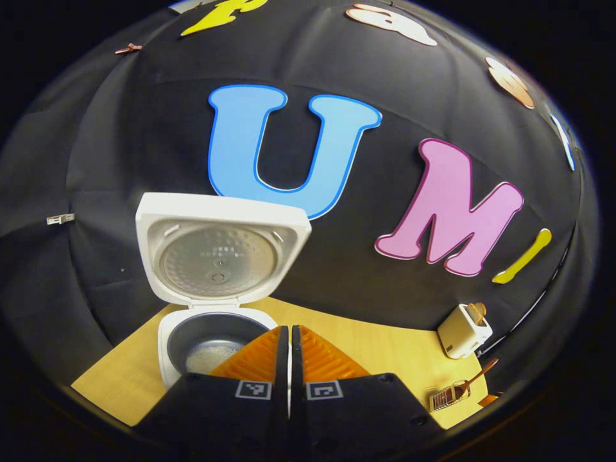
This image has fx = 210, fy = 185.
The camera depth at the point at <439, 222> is 15 inches.
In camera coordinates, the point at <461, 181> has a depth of 13 inches.
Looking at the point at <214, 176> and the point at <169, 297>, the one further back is the point at <214, 176>.
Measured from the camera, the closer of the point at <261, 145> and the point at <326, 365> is the point at <326, 365>.
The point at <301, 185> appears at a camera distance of 15 inches.
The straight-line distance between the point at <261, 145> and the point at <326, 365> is 15 inches.
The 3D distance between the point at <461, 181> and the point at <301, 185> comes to 13 inches.
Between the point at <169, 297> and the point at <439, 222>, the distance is 22 inches.
